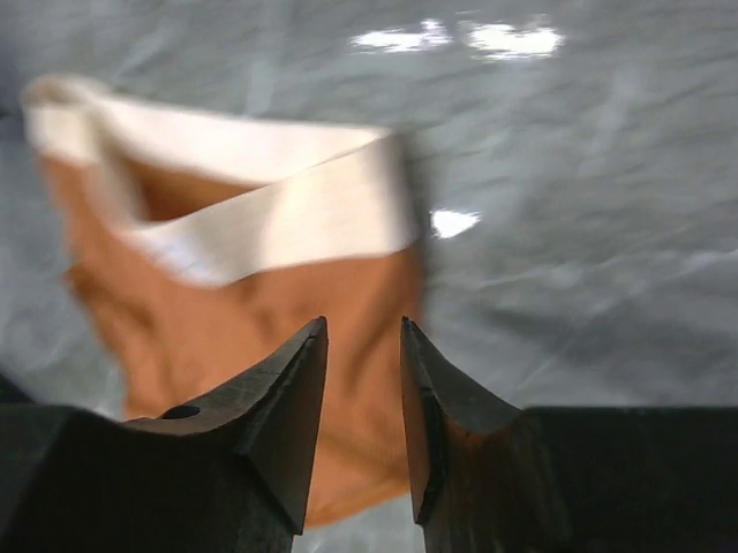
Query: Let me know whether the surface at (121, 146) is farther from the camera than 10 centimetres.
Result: Yes.
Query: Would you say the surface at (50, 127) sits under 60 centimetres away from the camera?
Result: Yes.
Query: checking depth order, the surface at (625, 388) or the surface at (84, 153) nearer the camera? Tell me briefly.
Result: the surface at (625, 388)
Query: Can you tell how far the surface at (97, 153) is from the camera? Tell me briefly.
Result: Somewhere near 25.8 centimetres.
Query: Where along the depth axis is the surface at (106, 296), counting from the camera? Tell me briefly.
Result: I'd say 30.6 centimetres.
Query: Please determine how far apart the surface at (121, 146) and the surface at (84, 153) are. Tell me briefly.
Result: Just about 3.5 centimetres.
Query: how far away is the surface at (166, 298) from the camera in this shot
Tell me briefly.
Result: Roughly 27.0 centimetres.
